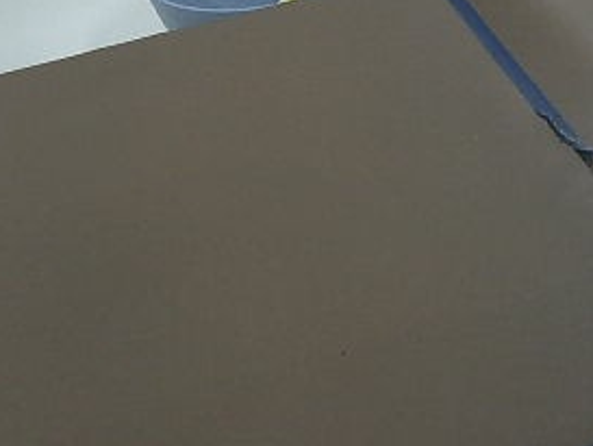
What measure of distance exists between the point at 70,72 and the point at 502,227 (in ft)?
1.032

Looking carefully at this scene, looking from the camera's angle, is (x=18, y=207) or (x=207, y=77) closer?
(x=18, y=207)

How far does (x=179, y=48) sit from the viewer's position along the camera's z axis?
641mm

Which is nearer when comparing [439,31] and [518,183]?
[518,183]

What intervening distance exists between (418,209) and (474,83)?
0.108 meters

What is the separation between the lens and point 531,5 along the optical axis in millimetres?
607

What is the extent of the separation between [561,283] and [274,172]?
16.6cm

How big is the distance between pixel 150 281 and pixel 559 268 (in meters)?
0.187

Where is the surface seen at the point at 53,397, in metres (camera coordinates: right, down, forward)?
(-0.102, 0.072, 0.436)

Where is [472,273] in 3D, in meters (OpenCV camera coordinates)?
(0.077, 0.022, 0.445)

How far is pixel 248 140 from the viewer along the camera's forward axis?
1.813ft

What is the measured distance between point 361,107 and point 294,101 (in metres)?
0.042

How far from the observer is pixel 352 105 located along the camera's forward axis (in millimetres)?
560

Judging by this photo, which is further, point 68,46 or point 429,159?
point 68,46

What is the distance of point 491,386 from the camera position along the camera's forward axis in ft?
1.300

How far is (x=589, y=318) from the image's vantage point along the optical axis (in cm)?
41.2

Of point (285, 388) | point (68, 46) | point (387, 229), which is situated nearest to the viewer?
point (285, 388)

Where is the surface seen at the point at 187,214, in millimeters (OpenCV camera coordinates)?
(-54, -5, 512)

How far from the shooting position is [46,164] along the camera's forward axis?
0.569 m

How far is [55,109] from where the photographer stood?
2.008 feet

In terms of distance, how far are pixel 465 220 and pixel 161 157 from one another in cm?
17.7

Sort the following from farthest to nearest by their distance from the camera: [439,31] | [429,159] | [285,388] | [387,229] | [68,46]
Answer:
[68,46] → [439,31] → [429,159] → [387,229] → [285,388]

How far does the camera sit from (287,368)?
16.64 inches
